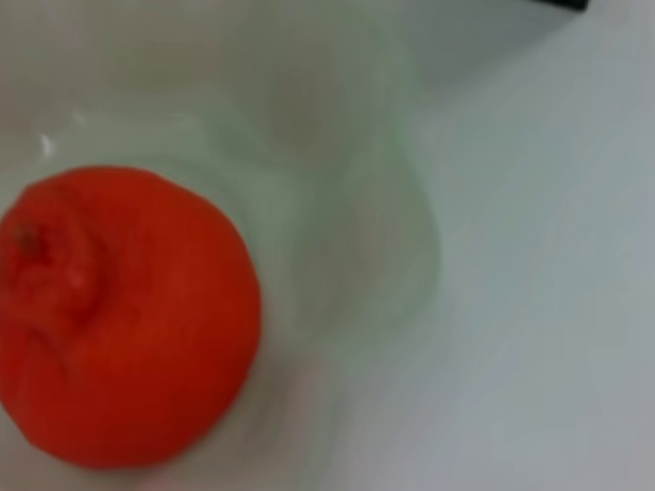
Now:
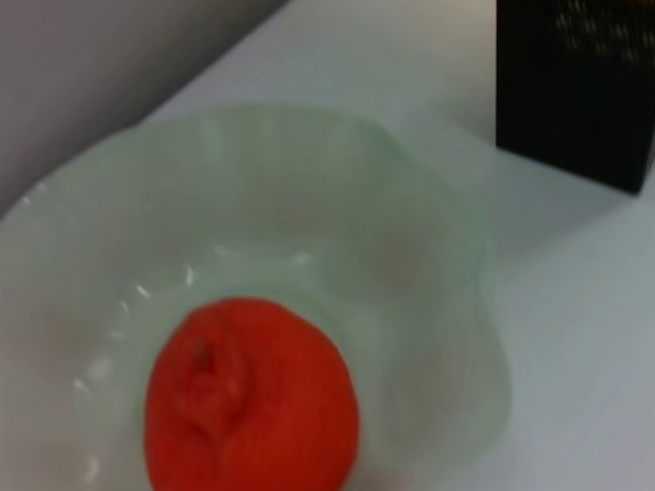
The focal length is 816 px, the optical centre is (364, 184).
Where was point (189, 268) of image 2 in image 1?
[45, 140]
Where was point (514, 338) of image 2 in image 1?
[444, 191]
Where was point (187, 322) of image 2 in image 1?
[17, 200]
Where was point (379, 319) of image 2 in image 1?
[280, 183]
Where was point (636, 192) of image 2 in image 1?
[581, 8]
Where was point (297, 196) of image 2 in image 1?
[167, 39]
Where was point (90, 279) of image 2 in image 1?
out of view
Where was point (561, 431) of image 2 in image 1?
[503, 293]
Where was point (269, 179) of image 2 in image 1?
[128, 19]
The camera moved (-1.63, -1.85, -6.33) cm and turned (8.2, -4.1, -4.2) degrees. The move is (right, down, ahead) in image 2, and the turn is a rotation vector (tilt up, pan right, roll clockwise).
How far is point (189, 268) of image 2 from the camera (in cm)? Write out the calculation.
Same point in image 1: (45, 140)
Lens distortion: small
Without the rotation = (45, 140) rotated by (-8.2, 4.1, 4.2) degrees = (110, 236)
Disparity in x = 110 - 189 = -79 px
Pixels from centre = 110 - 364 = -254 px
Depth = (focal length * move right - pixels from centre * move ahead) / disparity = (816 * (-1.63) - (-254) * (-6.33)) / (-79) = (-1330.08 - 1607.82) / (-79) = -2937.9 / (-79) = 37.2 cm
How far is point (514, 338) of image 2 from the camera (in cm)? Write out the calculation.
Same point in image 1: (444, 191)
Lens distortion: small
Without the rotation = (444, 191) rotated by (-8.2, 4.1, 4.2) degrees = (500, 318)
Disparity in y = 318 - 338 = -20 px
Pixels from centre = 318 - 184 = 134 px
Depth = (focal length * move down - pixels from centre * move ahead) / disparity = (816 * (-1.85) - 134 * (-6.33)) / (-20) = (-1509.6 - (-848.22)) / (-20) = -661.38 / (-20) = 33.1 cm
